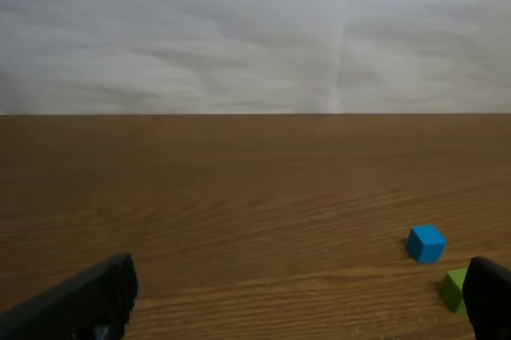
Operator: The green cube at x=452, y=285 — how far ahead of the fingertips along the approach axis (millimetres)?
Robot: 161
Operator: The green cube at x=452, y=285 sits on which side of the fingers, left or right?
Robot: right
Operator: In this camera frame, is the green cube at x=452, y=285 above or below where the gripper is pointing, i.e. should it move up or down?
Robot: down
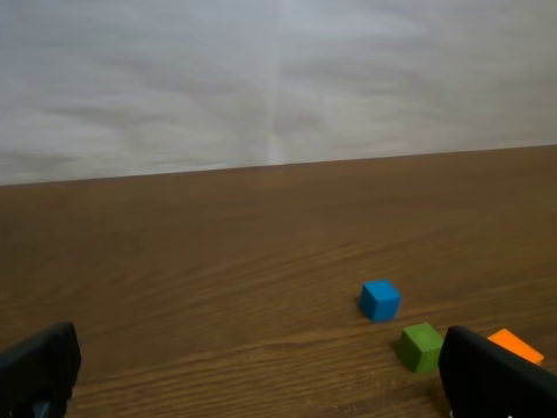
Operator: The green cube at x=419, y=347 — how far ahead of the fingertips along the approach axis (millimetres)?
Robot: 160
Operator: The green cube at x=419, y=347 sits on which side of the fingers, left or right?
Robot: right
